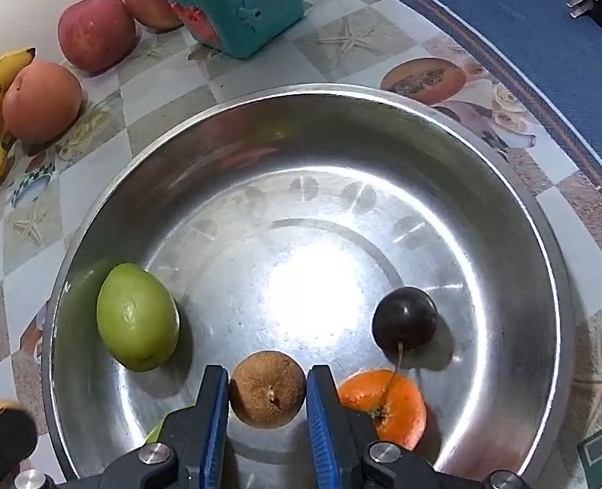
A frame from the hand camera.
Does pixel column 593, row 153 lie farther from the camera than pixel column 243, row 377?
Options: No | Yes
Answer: Yes
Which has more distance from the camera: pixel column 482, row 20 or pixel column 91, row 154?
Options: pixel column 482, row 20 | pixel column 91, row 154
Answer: pixel column 91, row 154
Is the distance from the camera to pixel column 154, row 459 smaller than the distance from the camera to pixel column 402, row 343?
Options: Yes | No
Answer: Yes
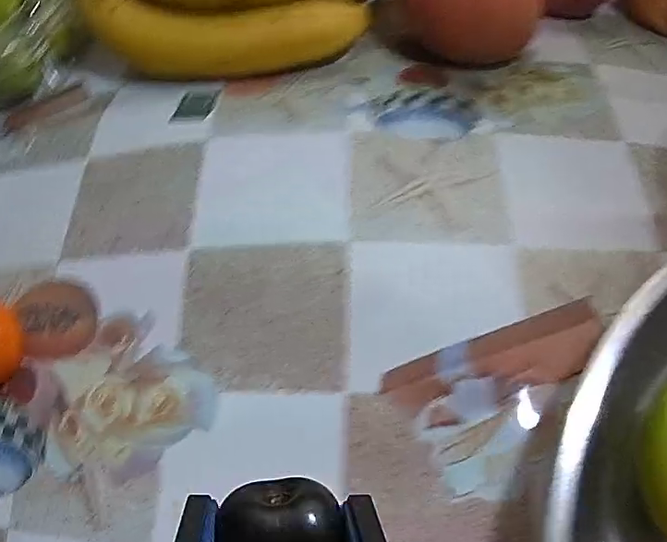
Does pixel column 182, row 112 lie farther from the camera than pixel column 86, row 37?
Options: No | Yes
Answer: No
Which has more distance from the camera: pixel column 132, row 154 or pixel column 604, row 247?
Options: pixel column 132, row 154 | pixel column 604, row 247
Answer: pixel column 132, row 154
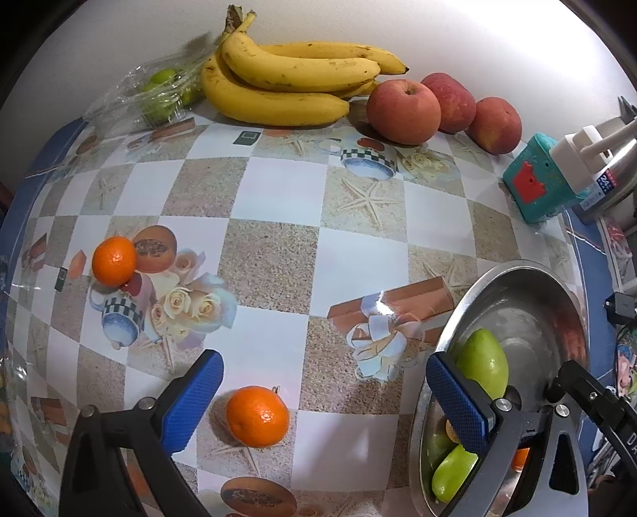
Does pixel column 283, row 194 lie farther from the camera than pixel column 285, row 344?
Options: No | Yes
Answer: Yes
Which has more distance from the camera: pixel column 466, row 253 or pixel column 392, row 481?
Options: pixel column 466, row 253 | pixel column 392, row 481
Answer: pixel column 466, row 253
